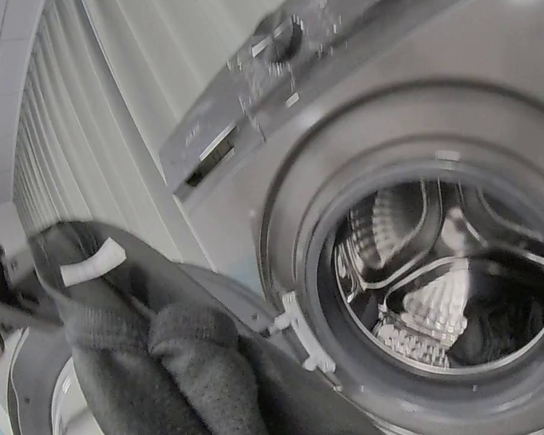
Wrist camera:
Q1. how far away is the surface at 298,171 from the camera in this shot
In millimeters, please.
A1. 369 millimeters.

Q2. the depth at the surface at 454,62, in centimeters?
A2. 23.1 centimeters.

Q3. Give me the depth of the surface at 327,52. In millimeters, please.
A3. 294 millimeters.

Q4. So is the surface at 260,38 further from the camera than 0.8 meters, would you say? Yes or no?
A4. No.

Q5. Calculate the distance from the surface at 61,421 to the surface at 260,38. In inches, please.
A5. 20.1 inches.

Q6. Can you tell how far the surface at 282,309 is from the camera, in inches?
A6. 17.5 inches.

